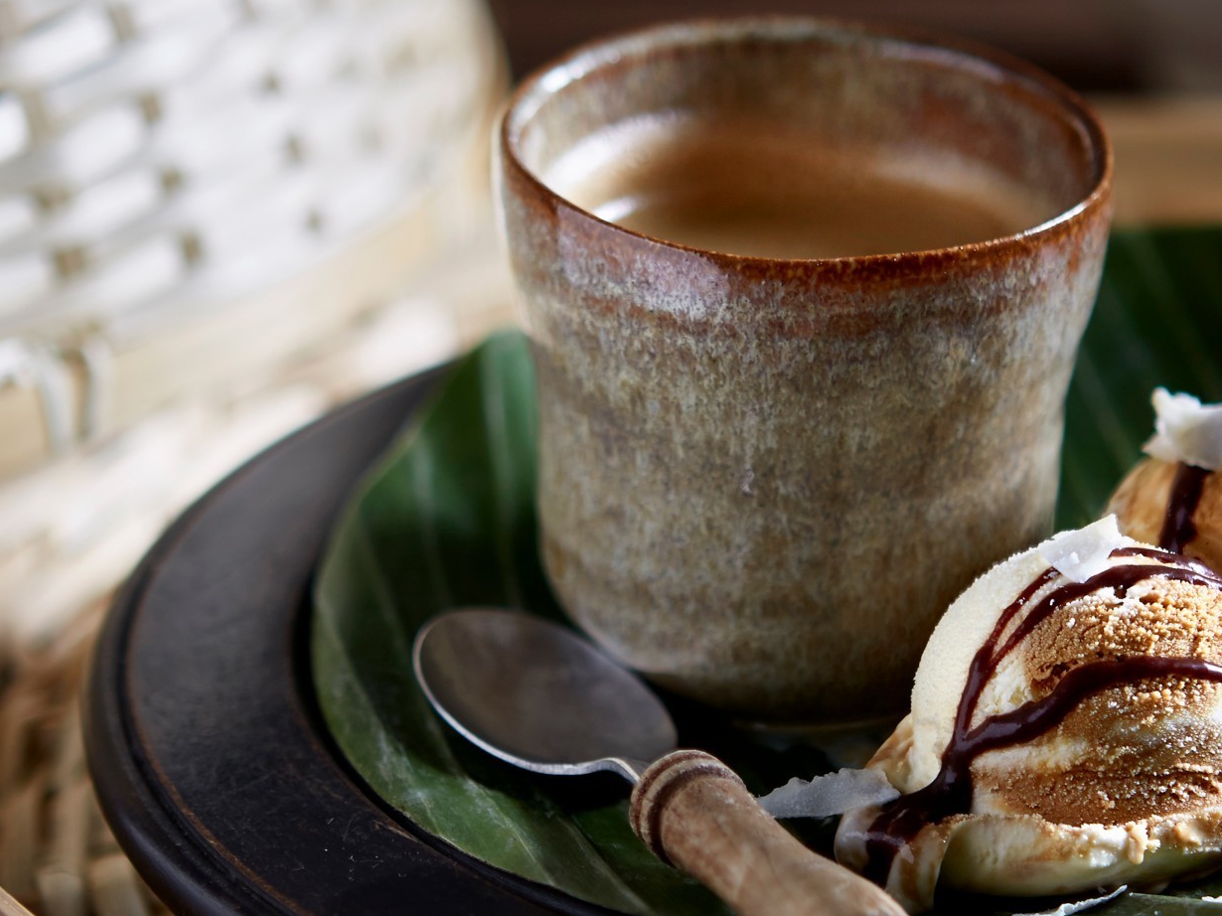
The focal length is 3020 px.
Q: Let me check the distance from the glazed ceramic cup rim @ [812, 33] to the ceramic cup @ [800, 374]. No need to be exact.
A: 8 cm
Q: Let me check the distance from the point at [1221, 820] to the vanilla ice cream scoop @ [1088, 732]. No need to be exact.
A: 2 cm
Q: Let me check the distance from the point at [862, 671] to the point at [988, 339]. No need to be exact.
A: 5 cm
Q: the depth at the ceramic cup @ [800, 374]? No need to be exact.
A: 37 cm
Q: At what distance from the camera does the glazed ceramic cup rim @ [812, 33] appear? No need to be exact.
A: 42 cm
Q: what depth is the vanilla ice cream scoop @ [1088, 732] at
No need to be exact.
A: 36 cm
